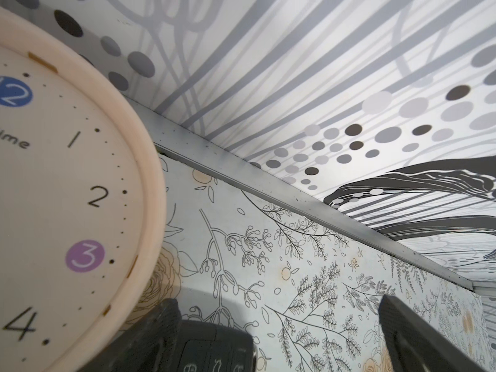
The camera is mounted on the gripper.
[request] my fingertips and the car key seen at (214, 349), less than 1.1 inches apart? (Y/N)
[reply] N
[request] Looking at the gripper, is the clock seen at (55, 192) off to its left or its right? Reply in plain English.
[reply] I'd say left.
